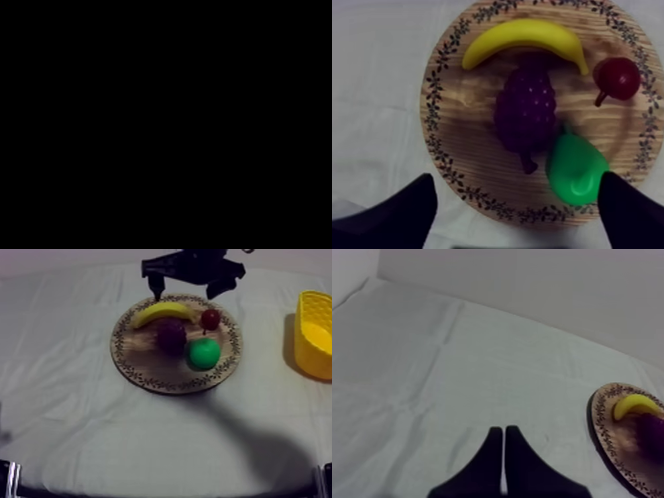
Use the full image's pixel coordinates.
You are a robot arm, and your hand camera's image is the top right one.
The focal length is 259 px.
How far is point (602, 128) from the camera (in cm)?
28.9
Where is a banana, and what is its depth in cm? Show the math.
Pixel: (523, 37)
Edge pixels: (472, 42), (582, 47)
Apparent span = √((582 - 472)² + (47 - 42)²) = 110 px
Physical span ≈ 12.1 cm
Depth = focal length × physical span / apparent span = 259 × 12.1 / 110 = 28.5 cm
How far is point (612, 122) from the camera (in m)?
0.286
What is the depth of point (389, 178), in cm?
32.9
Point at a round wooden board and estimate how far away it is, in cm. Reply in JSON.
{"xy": [433, 92], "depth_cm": 30.4}
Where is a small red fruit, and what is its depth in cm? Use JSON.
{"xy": [617, 75], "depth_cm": 25.0}
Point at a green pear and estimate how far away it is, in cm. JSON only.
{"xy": [576, 169], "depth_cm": 23.9}
